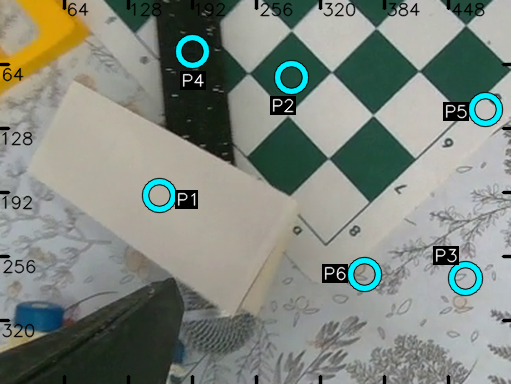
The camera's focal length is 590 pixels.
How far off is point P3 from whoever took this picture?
About 325 millimeters
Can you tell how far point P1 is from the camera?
About 339 millimeters
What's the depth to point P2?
About 366 millimeters
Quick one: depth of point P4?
About 353 millimeters
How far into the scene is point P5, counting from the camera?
About 326 millimeters
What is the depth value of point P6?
About 345 millimeters
